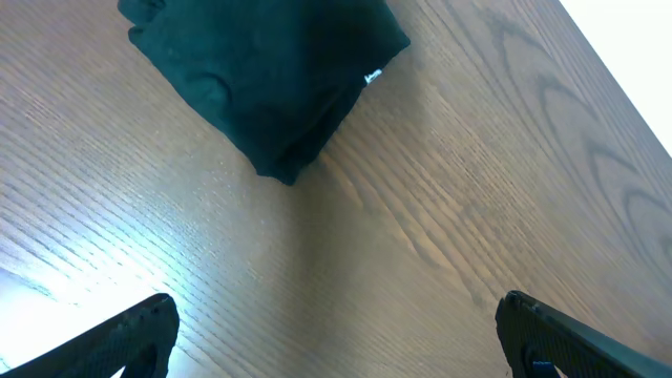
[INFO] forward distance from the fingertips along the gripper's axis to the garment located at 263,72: 194 mm.
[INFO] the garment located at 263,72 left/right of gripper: Left.
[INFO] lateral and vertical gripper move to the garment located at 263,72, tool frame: 55 mm to the left; 39 mm up.
